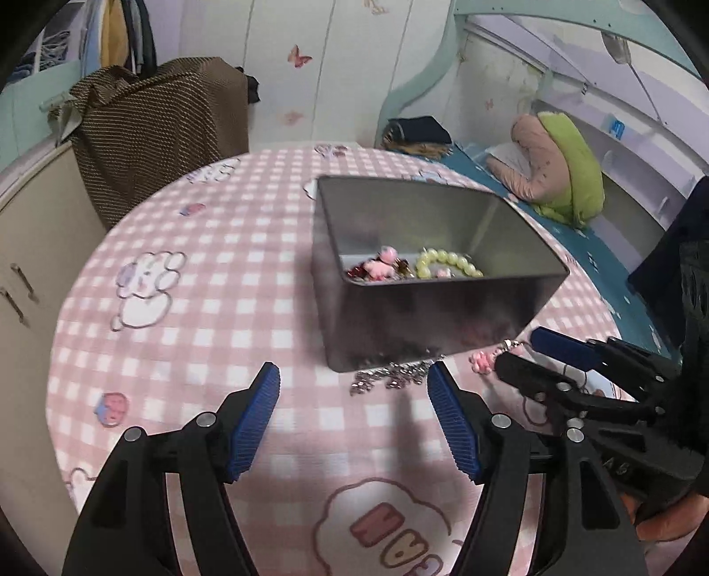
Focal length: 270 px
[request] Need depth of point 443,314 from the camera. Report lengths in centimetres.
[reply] I'd estimate 12.1 centimetres.
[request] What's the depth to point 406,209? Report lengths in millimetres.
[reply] About 183 millimetres from the camera.
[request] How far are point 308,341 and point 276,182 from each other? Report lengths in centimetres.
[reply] About 21.2 centimetres, straight-line.
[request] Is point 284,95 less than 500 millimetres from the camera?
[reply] No
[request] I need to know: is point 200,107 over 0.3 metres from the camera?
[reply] Yes
